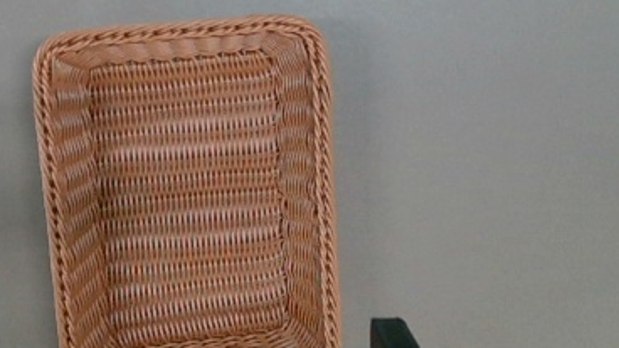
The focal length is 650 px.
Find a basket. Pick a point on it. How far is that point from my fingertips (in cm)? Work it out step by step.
Where the fingertips would meet: pixel (179, 332), depth ~ 16.4 cm
Basket: pixel (184, 210), depth ~ 60.9 cm
Ahead = object depth - fingertip depth = 60.9 - 16.4 = 44.5 cm
Right of the fingertips ~ -2.5 cm
Down from the fingertips ~ 4.9 cm
Total distance = sqrt(ahead**2 + right**2 + down**2) = sqrt(44.5**2 + (-2.5)**2 + 4.9**2) = 44.8 cm
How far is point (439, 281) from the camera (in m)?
0.632
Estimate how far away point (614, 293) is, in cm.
64.1
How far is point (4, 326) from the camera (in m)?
0.620
